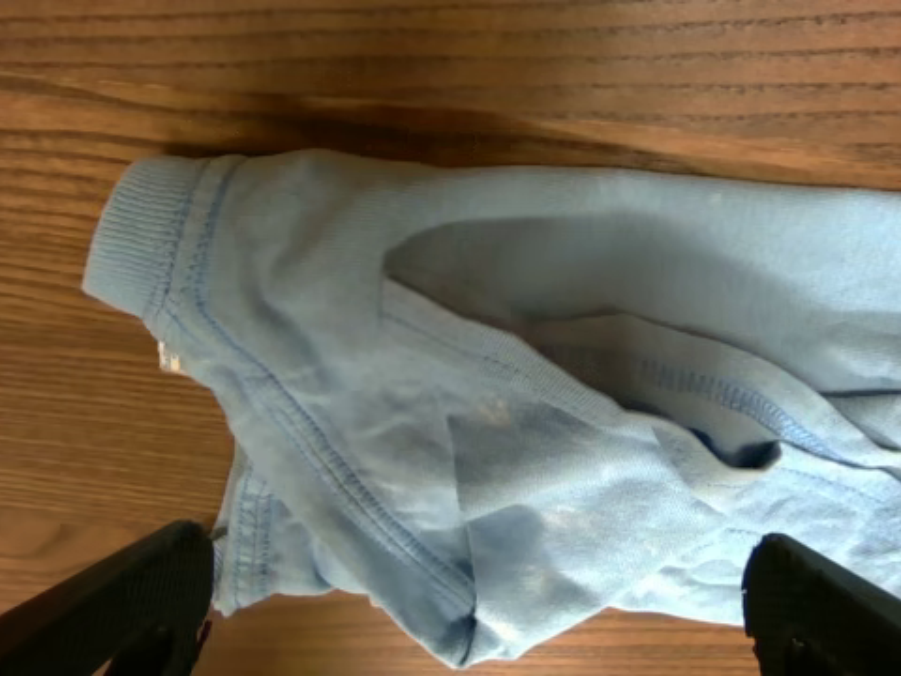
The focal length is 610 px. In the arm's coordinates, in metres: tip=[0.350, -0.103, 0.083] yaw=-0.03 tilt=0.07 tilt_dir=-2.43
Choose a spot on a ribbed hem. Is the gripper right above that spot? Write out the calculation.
Ribbed hem: at (132, 252)
Going straight down, the gripper lands at: (493, 350)
Gap right in the image ~ -0.090 m
Gap up in the image ~ 0.021 m
Image right, in the arm's axes = (cos(yaw), sin(yaw)) = (cos(-0.03), sin(-0.03)) = (1.000, -0.030)
Image up, in the arm's axes = (-sin(yaw), cos(yaw)) = (0.030, 1.000)
Move = gap right * image right + gap up * image up = -0.090 * (1.000, -0.030) + 0.021 * (0.030, 1.000) = (-0.089, 0.024) m
Target = tip + move = (0.350, -0.103) + (-0.089, 0.024) = (0.261, -0.079) m
Length of the move = sqrt((-0.089)**2 + 0.024**2) = 0.092 m
Lined up (within 0.02 m)? 0.092 >= 0.02, so no
